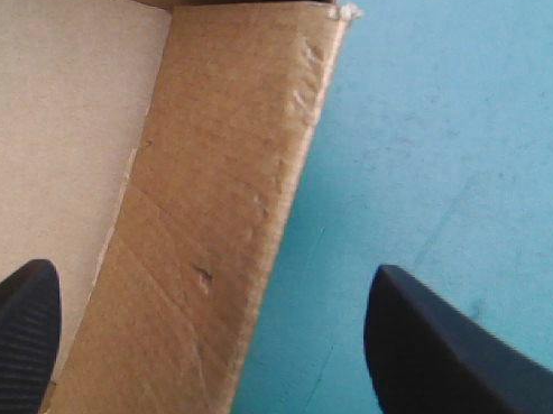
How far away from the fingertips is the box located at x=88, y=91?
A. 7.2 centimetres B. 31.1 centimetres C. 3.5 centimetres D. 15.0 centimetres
D
